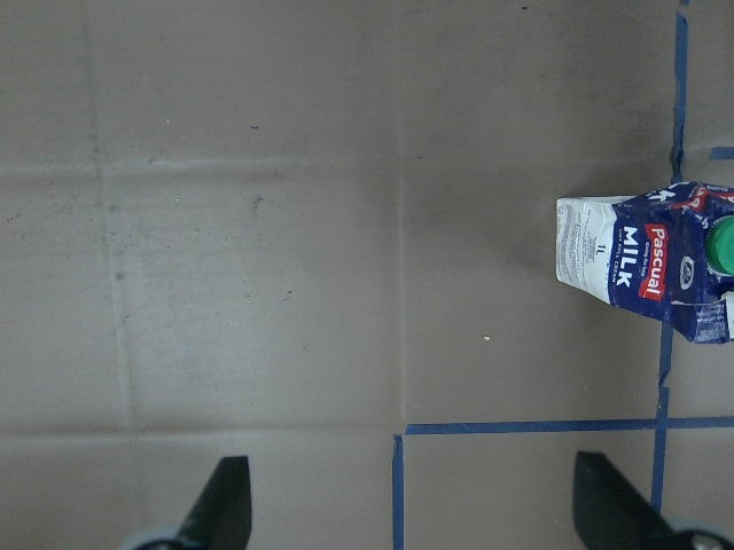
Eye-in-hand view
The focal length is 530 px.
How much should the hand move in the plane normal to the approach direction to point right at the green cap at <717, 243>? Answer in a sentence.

To line the gripper up with the green cap at <717, 243> in its own frame, it should move 16.1 cm to the right and 6.3 cm up.

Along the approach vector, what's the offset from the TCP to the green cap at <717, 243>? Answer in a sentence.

Only counting the approach direction, the green cap at <717, 243> is forward of the fingertip plane by 11.3 cm.

